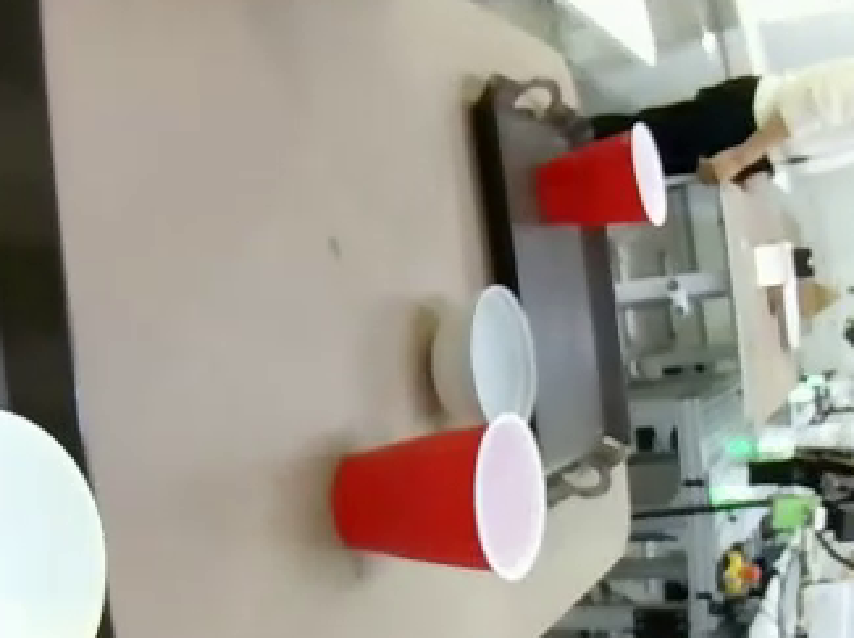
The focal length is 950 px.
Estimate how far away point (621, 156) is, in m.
0.815
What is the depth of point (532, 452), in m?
0.597
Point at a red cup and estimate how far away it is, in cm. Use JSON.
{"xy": [458, 500], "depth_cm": 54.1}
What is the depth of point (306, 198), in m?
0.606
